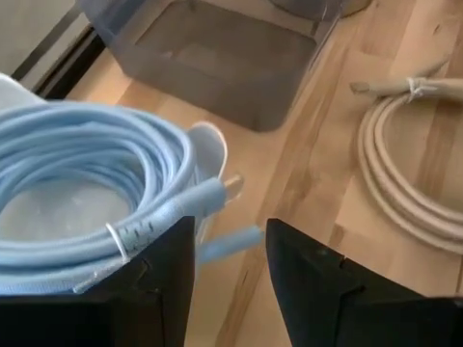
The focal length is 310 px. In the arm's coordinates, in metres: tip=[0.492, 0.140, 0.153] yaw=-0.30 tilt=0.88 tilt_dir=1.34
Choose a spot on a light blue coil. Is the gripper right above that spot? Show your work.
Light blue coil: pixel (84, 121)
Where the gripper would land: (232, 294)
Gap right in the picture: about -0.092 m
Gap up in the picture: about 0.094 m
Picture right, in the arm's axes = (cos(yaw), sin(yaw)) = (cos(-0.30), sin(-0.30)) = (0.955, -0.296)
Picture up, in the arm's axes = (-sin(yaw), cos(yaw)) = (0.296, 0.955)
Move = gap right * picture right + gap up * picture up = -0.092 * (0.955, -0.296) + 0.094 * (0.296, 0.955) = (-0.060, 0.117) m
Goal = tip + move = (0.492, 0.140) + (-0.060, 0.117) = (0.432, 0.257) m
Length of the move = sqrt((-0.060)^2 + 0.117^2) = 0.131 m
Lined up (within 0.02 m)? 0.131 >= 0.02, so no
